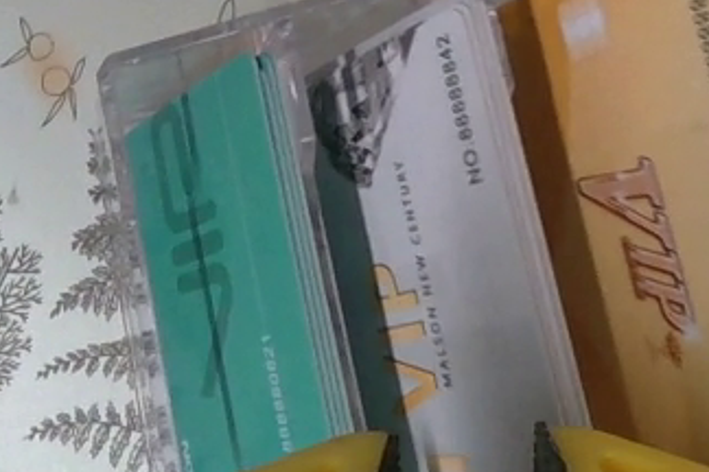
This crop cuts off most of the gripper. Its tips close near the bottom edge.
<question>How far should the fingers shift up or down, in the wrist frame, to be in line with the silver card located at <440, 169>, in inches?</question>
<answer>Estimate: 0.4 inches up.</answer>
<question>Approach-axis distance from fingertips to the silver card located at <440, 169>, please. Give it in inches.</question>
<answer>Looks like 2.2 inches.</answer>
